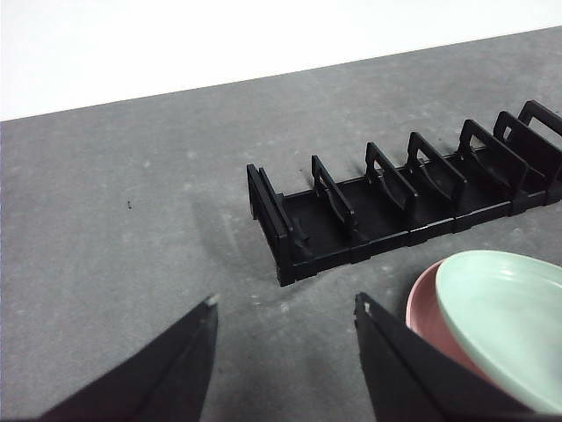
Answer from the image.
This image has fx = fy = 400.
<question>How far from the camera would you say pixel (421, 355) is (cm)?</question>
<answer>8.5</answer>
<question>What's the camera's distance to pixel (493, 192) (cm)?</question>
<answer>50.2</answer>
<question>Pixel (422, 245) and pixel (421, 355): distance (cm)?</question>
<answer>39.9</answer>
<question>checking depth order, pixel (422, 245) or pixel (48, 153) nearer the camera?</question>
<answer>pixel (422, 245)</answer>
